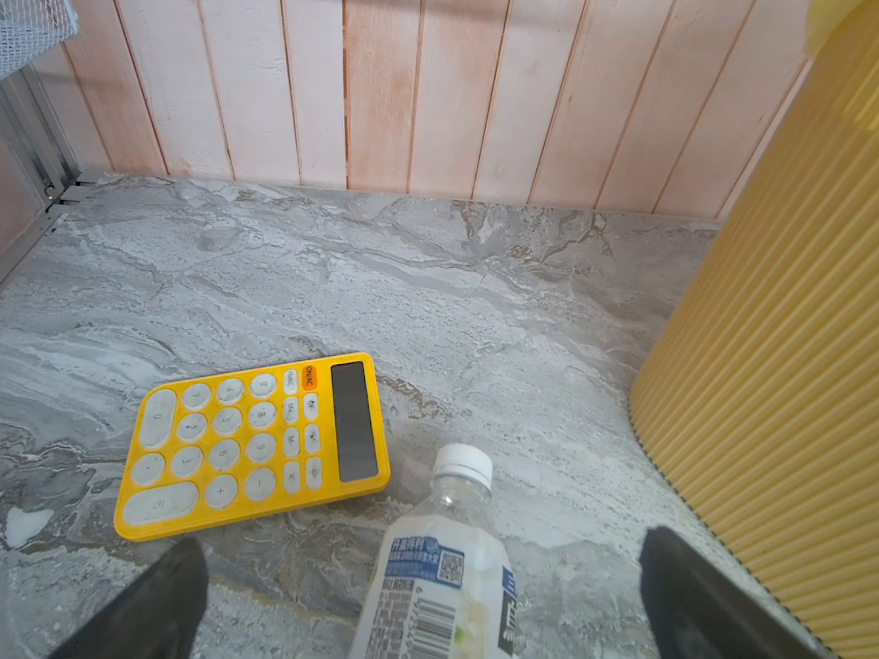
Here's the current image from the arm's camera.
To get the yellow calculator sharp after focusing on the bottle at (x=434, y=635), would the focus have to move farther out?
yes
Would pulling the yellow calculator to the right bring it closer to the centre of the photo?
yes
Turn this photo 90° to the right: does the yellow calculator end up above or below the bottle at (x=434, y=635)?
above
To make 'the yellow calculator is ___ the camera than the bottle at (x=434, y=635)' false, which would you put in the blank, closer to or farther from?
closer to
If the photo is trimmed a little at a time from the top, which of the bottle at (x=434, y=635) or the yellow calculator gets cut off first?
the yellow calculator
